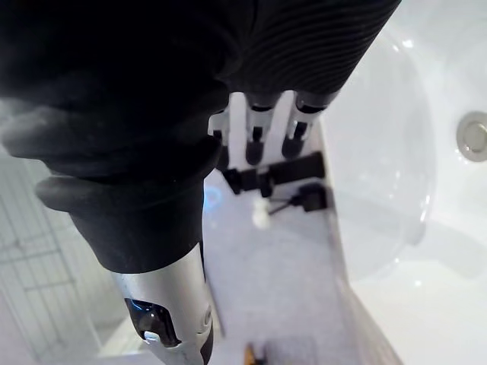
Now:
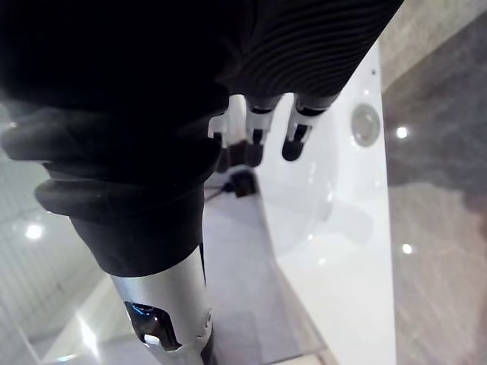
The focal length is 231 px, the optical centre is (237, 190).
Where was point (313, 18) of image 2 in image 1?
on the gripper
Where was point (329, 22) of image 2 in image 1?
on the gripper
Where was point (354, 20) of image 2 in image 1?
on the gripper
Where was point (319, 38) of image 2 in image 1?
on the gripper
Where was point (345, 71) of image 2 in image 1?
on the gripper
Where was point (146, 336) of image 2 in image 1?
on the gripper
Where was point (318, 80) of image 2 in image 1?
on the gripper
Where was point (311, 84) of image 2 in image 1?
on the gripper
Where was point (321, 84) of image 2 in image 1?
on the gripper
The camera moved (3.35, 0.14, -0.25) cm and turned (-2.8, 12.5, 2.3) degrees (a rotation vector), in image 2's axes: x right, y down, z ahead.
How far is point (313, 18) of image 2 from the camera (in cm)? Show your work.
In image 1: it moves with the camera, so can't triangulate
Depth by eye ≈ 6.4 cm
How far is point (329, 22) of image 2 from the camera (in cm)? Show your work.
In image 1: it moves with the camera, so can't triangulate
Depth by eye ≈ 6.5 cm
